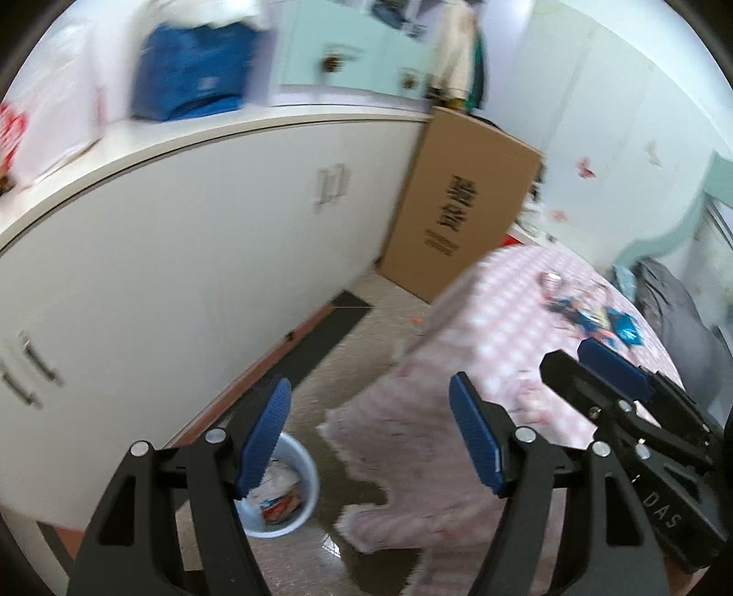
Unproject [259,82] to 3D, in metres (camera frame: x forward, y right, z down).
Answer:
(0.446, -0.248, -0.503)

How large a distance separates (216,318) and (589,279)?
30.69 inches

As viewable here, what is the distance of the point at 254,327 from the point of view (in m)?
0.744

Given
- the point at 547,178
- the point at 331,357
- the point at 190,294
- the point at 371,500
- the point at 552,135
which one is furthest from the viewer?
the point at 547,178

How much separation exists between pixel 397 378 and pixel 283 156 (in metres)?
0.460

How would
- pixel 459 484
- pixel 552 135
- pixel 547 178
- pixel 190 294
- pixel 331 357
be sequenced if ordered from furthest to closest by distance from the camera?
pixel 547 178 > pixel 552 135 > pixel 331 357 > pixel 190 294 > pixel 459 484

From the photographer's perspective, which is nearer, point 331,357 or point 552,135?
point 331,357

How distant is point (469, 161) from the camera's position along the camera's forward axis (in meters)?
0.883

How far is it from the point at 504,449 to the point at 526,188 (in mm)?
1039

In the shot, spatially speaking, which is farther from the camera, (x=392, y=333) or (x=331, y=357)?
(x=392, y=333)

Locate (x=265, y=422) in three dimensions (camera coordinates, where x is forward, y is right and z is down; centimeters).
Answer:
(8.6, -3.5, 4.0)

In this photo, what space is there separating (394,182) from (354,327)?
59.4cm

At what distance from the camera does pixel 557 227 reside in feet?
4.587

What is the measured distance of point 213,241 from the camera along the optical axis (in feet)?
1.493

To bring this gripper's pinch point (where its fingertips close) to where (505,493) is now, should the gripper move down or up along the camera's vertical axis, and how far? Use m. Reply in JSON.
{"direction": "down", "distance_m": 0.017}

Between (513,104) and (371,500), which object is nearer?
(371,500)

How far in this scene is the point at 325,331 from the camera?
109.2 cm

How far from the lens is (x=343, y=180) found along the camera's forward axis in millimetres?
717

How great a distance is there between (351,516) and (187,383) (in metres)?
0.495

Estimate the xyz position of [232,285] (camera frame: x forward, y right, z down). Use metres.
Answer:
(0.571, -0.303, -0.046)

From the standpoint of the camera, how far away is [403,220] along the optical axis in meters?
1.172

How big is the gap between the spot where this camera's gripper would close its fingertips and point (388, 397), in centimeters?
19.9

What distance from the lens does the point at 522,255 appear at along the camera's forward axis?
0.373m

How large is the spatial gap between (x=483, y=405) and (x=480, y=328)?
0.165 meters

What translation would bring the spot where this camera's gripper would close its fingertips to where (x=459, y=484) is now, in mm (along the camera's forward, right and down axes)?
(70, 79, 120)

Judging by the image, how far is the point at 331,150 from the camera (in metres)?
0.593

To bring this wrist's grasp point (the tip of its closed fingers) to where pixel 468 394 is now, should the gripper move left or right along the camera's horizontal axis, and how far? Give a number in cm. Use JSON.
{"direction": "right", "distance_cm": 3.7}
